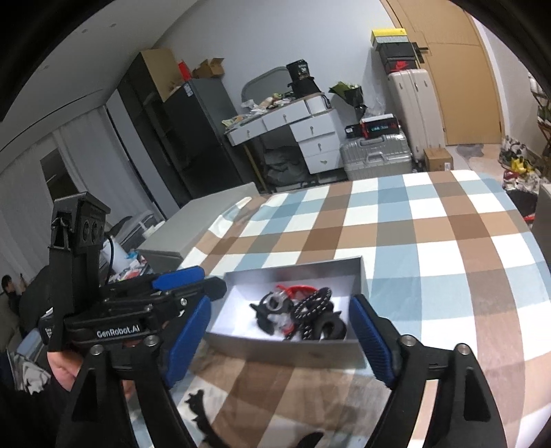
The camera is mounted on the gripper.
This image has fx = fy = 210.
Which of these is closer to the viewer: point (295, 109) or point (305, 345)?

point (305, 345)

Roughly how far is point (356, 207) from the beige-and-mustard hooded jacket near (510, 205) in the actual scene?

not in the image

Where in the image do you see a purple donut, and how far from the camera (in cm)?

not in this picture

